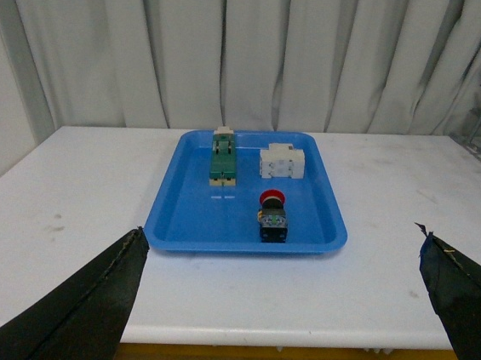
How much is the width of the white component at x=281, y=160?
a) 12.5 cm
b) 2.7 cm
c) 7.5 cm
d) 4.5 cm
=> c)
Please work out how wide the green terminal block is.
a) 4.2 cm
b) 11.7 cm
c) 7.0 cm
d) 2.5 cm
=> a)
